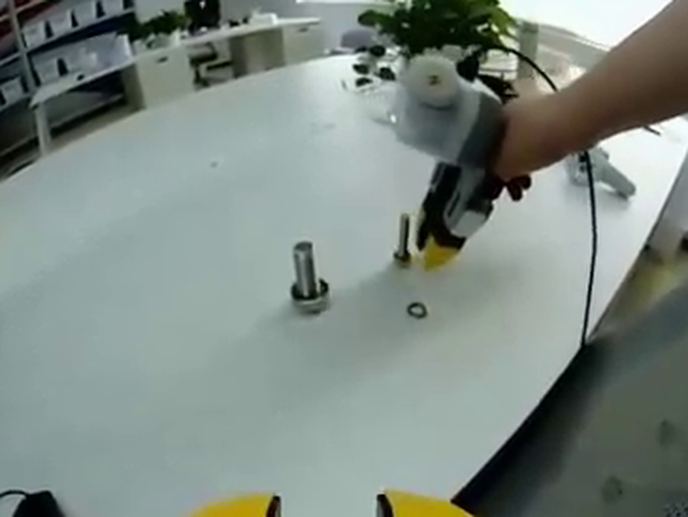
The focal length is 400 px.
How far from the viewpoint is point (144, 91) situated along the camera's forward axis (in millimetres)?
2517

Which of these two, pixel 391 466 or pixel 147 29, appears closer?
pixel 391 466

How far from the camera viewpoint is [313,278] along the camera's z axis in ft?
1.17

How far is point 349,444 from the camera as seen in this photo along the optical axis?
271 mm

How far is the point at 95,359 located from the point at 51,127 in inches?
204.34

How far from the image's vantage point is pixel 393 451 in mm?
265

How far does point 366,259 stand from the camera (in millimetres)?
435

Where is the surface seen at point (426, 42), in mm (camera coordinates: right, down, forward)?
(210, -550, 889)

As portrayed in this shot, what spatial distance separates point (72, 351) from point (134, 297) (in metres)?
0.10

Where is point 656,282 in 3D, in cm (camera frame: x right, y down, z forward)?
(43.1, 1.2, 42.6)

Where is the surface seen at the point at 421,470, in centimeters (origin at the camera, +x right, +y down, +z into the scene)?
(5.7, 14.9, 25.2)

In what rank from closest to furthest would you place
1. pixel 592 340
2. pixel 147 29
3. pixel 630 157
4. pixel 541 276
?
pixel 592 340
pixel 541 276
pixel 630 157
pixel 147 29

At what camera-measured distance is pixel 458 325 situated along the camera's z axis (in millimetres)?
358

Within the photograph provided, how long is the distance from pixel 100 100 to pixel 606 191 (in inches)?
210.75

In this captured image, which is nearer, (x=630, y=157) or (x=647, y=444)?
(x=647, y=444)

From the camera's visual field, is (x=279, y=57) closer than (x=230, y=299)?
No

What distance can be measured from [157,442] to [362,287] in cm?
24.2

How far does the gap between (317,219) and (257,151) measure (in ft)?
0.85

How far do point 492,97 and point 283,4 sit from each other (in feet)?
14.69

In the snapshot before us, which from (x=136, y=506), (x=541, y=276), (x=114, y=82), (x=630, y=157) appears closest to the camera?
(x=136, y=506)

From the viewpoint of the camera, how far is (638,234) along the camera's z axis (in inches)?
19.06

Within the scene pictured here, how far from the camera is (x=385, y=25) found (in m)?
0.89

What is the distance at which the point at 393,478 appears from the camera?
24.9cm
